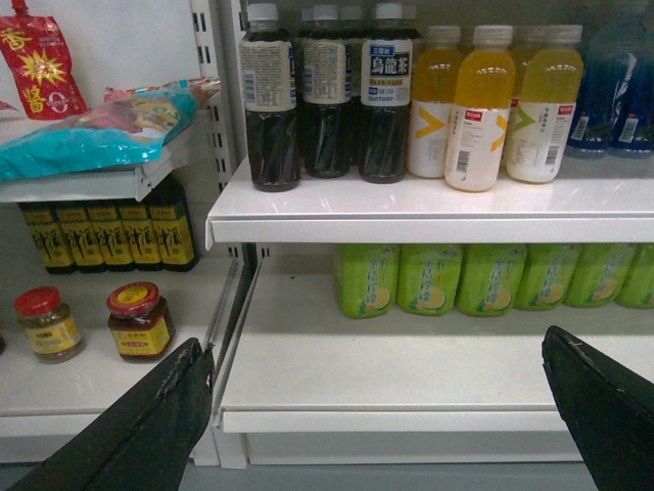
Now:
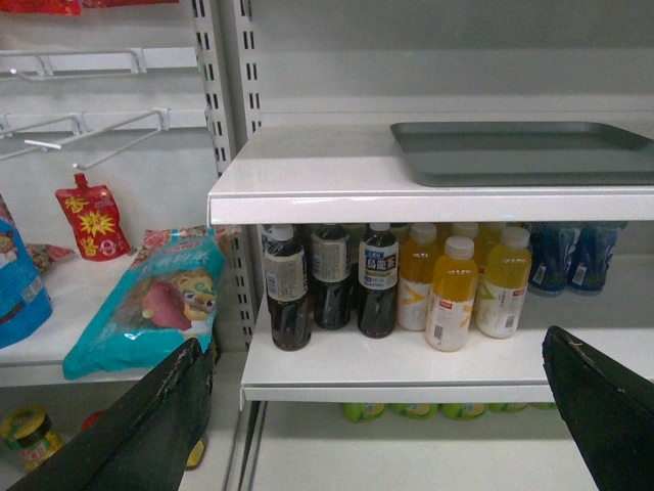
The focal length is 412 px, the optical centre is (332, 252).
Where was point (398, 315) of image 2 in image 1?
[409, 156]
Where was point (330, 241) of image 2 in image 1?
[326, 41]
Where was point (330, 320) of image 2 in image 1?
[325, 162]
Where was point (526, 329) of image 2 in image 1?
[568, 179]
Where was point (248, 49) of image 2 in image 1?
out of view
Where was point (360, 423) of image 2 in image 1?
[360, 320]
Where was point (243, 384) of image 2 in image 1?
[211, 215]
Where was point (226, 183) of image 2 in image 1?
out of view
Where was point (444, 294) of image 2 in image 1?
[471, 101]
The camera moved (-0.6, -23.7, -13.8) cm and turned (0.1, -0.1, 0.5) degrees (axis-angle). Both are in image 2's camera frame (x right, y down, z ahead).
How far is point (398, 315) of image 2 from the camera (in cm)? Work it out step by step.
In image 1: (409, 156)
Lens distortion: small
Without the rotation = (409, 156) rotated by (-0.1, 0.1, -0.5) degrees = (409, 156)
Shift in y = 156 - 315 = -159 px
Pixels from centre = 156 - 252 = -96 px
Depth = (focal length * move down - pixels from centre * move ahead) / shift = (412 * (-23.7) - (-96) * (-13.8)) / (-159) = (-9764.4 - 1324.8) / (-159) = -11089.2 / (-159) = 69.7 cm
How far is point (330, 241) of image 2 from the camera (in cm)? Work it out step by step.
In image 1: (326, 41)
Lens distortion: small
Without the rotation = (326, 41) rotated by (-0.1, 0.1, -0.5) degrees = (325, 42)
Shift in y = 42 - 241 = -199 px
Pixels from centre = 42 - 252 = -210 px
Depth = (focal length * move down - pixels from centre * move ahead) / shift = (412 * (-23.7) - (-210) * (-13.8)) / (-199) = (-9764.4 - 2898) / (-199) = -12662.4 / (-199) = 63.6 cm
